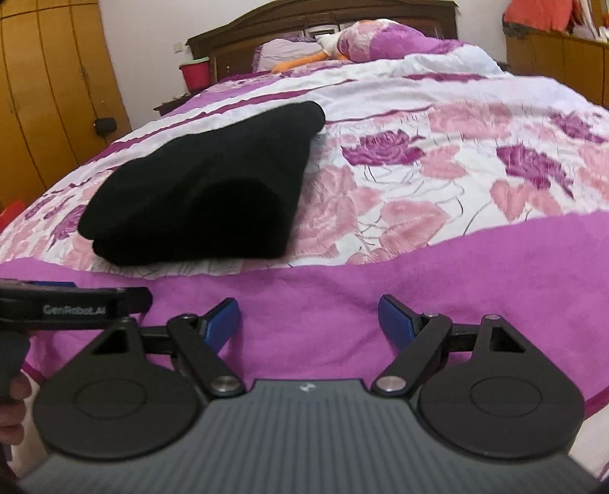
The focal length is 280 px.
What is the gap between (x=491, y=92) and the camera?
1.250 ft

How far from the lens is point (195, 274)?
0.591ft

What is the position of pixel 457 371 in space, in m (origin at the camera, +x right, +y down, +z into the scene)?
(0.036, 0.033, 0.055)

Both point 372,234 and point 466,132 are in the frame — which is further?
point 466,132

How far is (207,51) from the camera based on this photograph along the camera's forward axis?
1.842 metres

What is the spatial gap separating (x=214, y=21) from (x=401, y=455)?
2.564 meters

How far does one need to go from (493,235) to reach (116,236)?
0.258 meters

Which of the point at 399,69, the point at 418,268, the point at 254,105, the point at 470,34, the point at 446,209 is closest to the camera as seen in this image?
the point at 418,268

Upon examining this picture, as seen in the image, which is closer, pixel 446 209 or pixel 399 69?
pixel 446 209

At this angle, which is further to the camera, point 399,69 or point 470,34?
point 470,34

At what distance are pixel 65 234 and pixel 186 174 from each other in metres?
0.273

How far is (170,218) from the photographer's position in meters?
0.165

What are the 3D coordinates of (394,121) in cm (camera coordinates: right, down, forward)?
(11.0, -14.7, 33.2)

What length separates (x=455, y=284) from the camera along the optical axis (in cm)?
13.7

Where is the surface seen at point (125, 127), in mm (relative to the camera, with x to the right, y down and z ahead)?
(-1806, -1062, 2215)

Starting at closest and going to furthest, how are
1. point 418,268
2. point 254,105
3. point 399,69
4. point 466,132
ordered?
point 418,268 → point 466,132 → point 254,105 → point 399,69

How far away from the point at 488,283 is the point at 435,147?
16.8 cm

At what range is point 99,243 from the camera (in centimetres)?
18.9

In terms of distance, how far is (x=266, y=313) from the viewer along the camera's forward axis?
153mm

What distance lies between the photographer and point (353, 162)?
25.5 centimetres

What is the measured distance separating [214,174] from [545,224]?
216 millimetres

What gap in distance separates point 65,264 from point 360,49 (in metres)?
1.218

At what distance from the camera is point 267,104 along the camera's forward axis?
0.509 m
